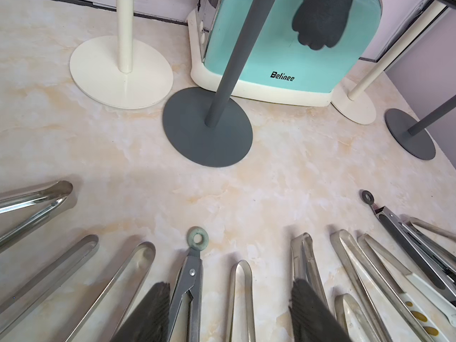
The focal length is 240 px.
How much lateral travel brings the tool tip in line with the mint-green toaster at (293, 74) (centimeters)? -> 10.6 right
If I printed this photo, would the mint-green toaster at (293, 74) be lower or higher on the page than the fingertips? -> higher
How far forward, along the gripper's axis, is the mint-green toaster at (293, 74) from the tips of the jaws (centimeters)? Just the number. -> 33.9
